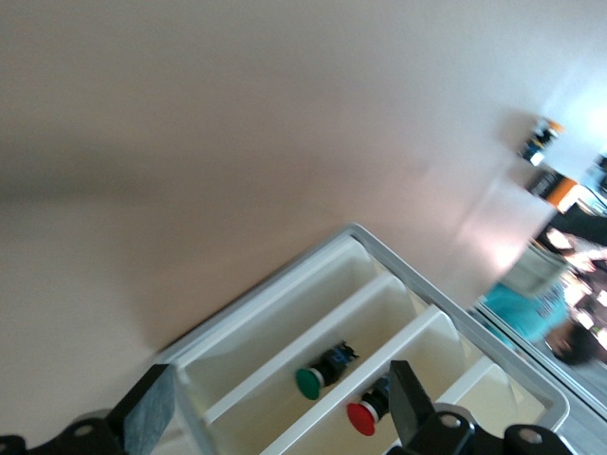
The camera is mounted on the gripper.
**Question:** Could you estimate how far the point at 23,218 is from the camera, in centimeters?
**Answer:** About 22.8 centimeters.

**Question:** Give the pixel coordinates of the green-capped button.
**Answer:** 311,383

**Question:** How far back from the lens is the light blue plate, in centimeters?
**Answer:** I don't see any light blue plate in this image.

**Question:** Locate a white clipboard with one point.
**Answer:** I don't see the white clipboard anywhere in the frame.

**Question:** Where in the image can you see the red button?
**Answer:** 364,416

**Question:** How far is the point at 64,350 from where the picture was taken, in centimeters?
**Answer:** About 31.3 centimeters.

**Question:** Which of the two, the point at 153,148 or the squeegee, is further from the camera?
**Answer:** I'd need a view that shows the squeegee, and this one doesn't.

